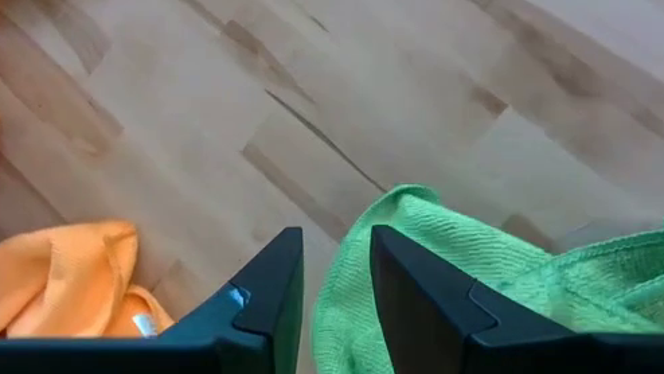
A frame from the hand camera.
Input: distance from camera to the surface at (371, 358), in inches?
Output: approximately 6.3 in
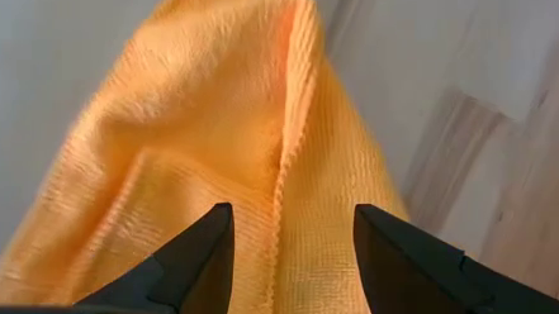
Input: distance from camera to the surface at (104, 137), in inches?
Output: approximately 5.4 in
